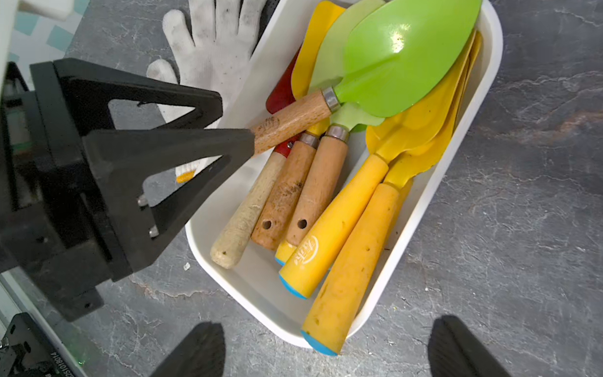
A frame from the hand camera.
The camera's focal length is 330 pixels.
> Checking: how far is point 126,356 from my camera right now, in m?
I'd estimate 0.366 m.
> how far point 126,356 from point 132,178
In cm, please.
Somewhere around 29.9 cm.
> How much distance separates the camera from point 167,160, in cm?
The camera is 14.8 cm from point 167,160.
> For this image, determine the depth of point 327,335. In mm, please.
About 194 mm.
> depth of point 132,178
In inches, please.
Estimated at 5.5 in.
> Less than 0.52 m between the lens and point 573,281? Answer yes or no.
yes
